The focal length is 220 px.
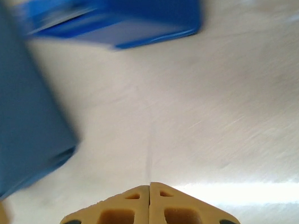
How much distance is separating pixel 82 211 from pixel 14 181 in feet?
0.37

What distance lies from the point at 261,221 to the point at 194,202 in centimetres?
8.0

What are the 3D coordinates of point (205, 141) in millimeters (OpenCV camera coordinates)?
(33, 18, 133)

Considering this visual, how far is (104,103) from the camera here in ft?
0.56

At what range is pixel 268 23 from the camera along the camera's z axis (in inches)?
3.97

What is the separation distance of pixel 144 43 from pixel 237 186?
0.10m

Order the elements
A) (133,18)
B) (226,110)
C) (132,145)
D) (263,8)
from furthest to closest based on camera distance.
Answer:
(132,145) > (226,110) > (263,8) > (133,18)

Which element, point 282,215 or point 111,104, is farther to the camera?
point 111,104

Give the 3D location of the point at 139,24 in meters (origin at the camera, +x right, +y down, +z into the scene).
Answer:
(-0.004, -0.034, 0.087)

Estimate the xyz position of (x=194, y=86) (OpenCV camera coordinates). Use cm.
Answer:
(2.6, -1.4, 12.8)

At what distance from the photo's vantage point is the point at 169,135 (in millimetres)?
146

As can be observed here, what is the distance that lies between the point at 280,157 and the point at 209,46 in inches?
2.68

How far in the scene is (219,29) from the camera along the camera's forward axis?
0.11 m

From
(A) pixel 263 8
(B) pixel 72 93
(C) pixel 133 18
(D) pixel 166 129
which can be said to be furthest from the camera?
(B) pixel 72 93

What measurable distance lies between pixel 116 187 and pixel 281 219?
0.12 metres

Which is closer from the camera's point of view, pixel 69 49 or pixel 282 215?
pixel 282 215

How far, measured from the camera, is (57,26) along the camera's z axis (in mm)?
81

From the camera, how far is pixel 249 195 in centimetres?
12.7

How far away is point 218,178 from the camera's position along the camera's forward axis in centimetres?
13.5

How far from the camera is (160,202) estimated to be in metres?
0.07

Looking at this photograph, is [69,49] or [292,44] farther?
[69,49]

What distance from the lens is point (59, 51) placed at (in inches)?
7.19

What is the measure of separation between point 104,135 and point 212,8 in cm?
12.0
